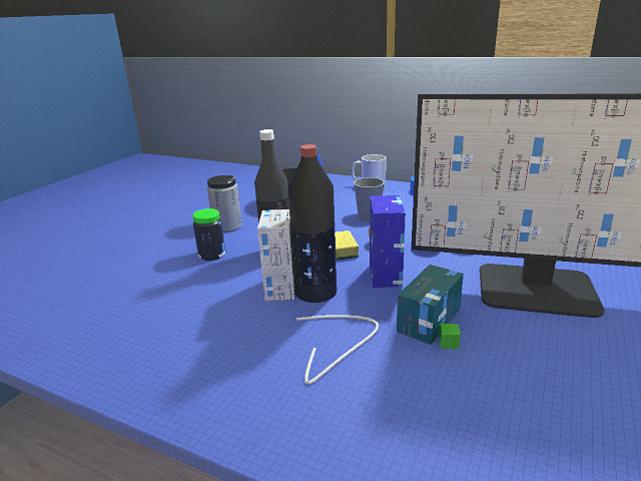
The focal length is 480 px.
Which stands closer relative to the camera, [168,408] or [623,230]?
[168,408]

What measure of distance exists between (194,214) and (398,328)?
0.556 metres

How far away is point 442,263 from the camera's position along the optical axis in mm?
1111

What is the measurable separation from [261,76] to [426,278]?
1150mm

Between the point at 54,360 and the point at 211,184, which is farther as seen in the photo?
the point at 211,184

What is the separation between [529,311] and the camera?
0.922 m

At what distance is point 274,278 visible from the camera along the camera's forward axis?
0.973 metres

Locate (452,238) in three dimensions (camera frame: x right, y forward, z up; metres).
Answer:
(0.268, 0.984, 0.003)

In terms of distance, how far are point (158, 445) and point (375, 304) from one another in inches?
18.53

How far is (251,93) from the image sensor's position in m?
1.790

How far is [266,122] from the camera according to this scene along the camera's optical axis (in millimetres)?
1813

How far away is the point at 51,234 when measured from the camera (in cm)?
135.0

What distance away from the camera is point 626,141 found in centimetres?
82.8

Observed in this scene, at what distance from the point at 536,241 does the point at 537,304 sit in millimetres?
122

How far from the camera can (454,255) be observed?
1144mm

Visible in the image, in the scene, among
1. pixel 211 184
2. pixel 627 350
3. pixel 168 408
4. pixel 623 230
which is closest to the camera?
pixel 168 408

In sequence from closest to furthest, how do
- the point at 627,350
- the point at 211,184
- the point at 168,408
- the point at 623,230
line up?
the point at 168,408
the point at 627,350
the point at 623,230
the point at 211,184

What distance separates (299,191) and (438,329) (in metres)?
0.350

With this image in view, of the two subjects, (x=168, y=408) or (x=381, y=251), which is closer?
(x=168, y=408)

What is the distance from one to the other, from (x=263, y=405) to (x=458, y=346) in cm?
34.3

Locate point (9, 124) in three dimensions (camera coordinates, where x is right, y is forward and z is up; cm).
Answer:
(-103.4, 160.7, 38.5)

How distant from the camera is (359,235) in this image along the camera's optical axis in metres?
1.261

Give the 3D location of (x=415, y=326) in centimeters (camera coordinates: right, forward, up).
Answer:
(16.7, 85.1, -15.1)
